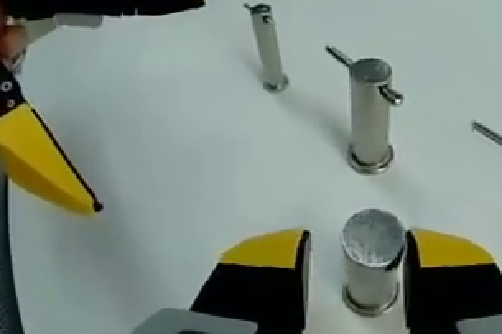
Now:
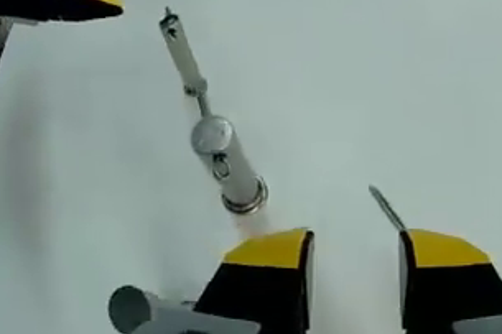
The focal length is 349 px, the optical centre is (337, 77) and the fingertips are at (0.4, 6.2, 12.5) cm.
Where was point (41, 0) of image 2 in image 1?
out of view
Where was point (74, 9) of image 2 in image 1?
[153, 1]
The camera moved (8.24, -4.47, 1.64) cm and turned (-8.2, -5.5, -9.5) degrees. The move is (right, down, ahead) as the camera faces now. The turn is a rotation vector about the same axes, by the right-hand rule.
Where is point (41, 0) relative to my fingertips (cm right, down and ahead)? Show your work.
Match in image 1: out of view, so can't triangulate
Depth by eye ~ 15.4 cm
Right of the camera ~ -18.3 cm
Down from the camera ~ -4.8 cm
From the fingertips = (right, down, depth) - fingertips = (-18.3, -4.8, 15.4) - (0.4, 6.2, 12.5) = (-18.7, -11.0, 2.9) cm
Between the fingers? no
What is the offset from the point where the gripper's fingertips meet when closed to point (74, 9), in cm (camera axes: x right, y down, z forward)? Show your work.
Match in image 1: (153, 1)
Lens distortion: too large to triangulate
Depth by eye ~ 16.7 cm
Right of the camera ~ -16.2 cm
Down from the camera ~ -4.2 cm
From the fingertips = (right, down, depth) - fingertips = (-16.2, -4.2, 16.7) - (0.4, 6.2, 12.5) = (-16.6, -10.4, 4.2) cm
Between the fingers? no
